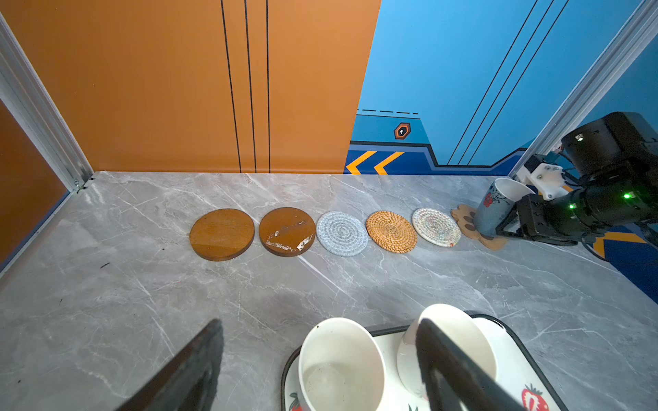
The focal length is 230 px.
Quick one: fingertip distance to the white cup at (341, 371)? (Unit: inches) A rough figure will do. 10 in
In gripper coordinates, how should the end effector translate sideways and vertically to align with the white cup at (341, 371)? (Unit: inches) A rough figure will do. 1 in right and 9 in down
